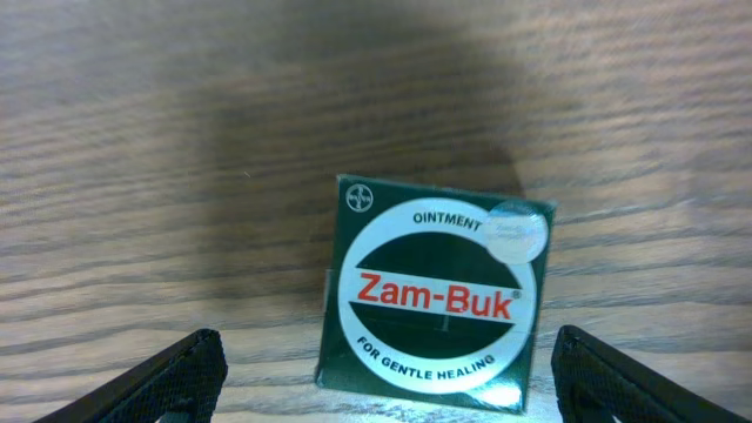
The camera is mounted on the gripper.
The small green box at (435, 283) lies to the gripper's right.
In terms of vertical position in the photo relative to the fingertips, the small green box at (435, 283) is further up.
